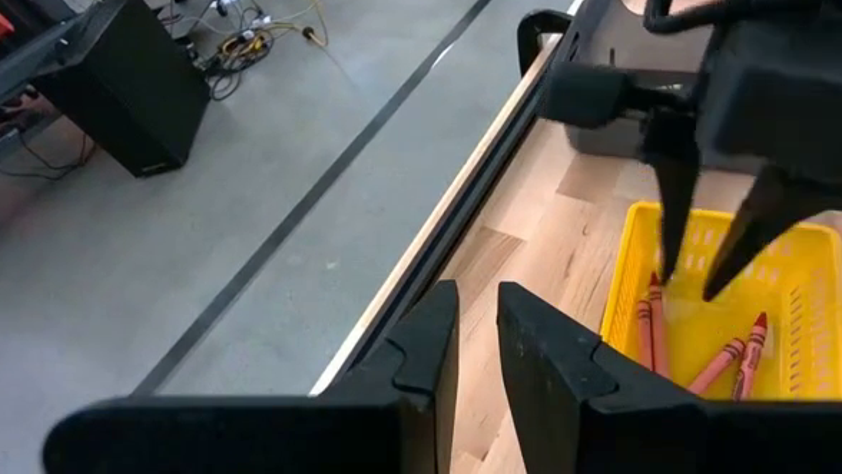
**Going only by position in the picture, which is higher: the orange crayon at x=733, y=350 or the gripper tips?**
The gripper tips

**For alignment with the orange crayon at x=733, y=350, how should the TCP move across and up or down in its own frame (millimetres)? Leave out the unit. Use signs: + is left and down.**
[-171, 115]

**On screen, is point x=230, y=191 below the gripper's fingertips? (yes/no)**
No

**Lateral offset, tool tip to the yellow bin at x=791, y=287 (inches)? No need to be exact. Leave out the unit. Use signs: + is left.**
-8

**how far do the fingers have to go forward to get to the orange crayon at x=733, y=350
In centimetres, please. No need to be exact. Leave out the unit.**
14

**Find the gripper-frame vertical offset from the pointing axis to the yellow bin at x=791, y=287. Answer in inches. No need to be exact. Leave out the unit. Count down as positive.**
3

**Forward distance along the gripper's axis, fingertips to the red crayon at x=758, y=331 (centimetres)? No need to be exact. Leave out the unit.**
15

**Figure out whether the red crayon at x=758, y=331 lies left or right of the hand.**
right

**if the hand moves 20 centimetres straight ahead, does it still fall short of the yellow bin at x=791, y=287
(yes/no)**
No

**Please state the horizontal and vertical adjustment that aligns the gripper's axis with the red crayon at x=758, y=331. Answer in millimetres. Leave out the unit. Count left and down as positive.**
[-188, 106]

